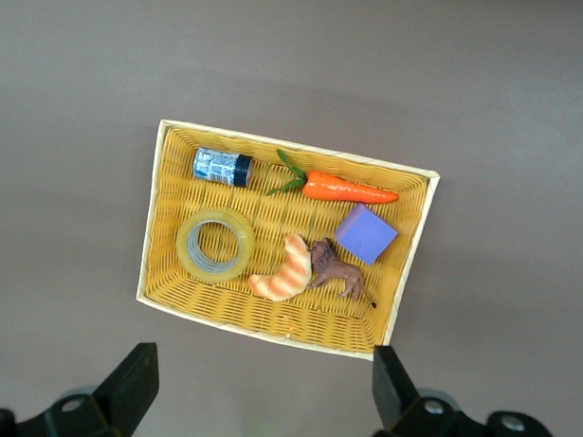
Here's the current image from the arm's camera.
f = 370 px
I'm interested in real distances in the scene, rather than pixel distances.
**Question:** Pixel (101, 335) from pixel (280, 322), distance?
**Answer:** Approx. 327 millimeters.

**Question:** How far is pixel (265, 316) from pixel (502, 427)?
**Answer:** Approx. 504 millimeters.

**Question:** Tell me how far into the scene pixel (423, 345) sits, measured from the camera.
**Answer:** Approx. 601 millimeters.

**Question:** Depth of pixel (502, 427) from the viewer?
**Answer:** Approx. 94 millimeters.

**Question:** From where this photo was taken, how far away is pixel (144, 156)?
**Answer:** Approx. 582 millimeters.

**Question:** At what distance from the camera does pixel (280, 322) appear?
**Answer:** Approx. 572 millimeters.

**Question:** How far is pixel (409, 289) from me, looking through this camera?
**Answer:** Approx. 586 millimeters.

